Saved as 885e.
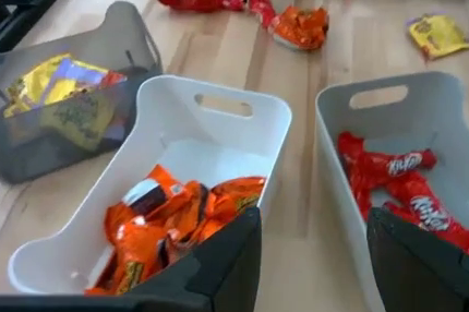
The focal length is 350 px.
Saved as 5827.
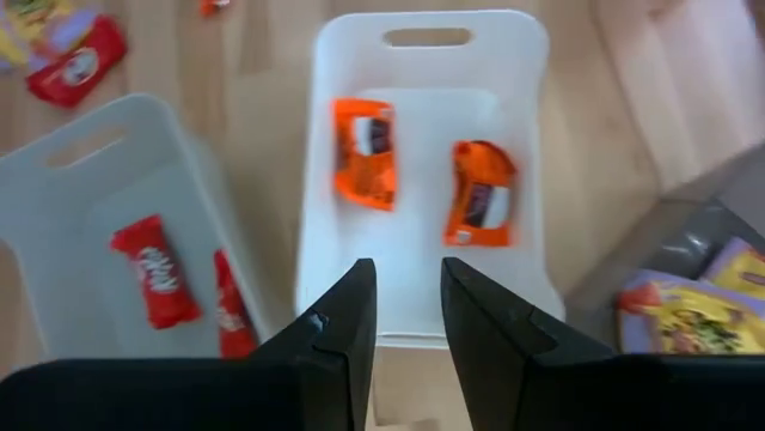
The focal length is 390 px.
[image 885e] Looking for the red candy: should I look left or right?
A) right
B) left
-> A
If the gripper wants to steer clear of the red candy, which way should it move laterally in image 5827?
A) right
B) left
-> A
